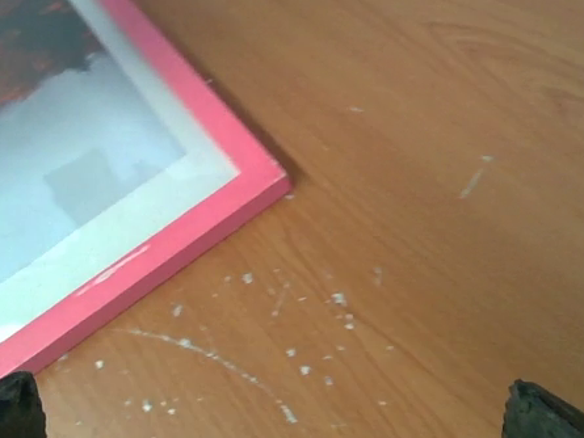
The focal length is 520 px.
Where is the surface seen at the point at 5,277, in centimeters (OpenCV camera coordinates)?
(-18.9, 3.9, 32.8)

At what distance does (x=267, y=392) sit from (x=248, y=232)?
9.7cm

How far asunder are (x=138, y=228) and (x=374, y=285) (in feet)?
0.500

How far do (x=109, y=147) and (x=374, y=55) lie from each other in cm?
20.0

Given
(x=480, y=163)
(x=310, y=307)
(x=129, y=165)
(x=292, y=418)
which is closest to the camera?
(x=292, y=418)

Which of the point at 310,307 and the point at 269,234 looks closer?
the point at 310,307

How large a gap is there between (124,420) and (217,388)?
0.056m

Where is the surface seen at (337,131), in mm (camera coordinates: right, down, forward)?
(30, -58, 344)

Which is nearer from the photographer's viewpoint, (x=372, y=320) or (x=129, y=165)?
(x=372, y=320)

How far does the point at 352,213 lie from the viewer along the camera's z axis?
314 mm

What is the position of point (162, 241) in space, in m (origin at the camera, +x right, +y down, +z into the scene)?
(-0.079, 0.014, 0.310)

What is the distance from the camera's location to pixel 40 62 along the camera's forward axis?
1.367ft

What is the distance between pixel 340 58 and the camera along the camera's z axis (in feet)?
1.220

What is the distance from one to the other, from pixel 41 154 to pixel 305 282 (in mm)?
223

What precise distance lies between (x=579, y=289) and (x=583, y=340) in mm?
27

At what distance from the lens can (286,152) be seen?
34.3cm

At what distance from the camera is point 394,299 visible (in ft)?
0.938

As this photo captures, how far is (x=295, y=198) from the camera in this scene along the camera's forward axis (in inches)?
12.84

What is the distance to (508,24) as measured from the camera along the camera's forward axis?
0.360m

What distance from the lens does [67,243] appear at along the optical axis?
1.088 ft

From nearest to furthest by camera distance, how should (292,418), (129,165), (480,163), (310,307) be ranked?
(292,418)
(310,307)
(480,163)
(129,165)

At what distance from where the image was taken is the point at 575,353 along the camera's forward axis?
0.848 feet

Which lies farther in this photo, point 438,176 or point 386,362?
point 438,176
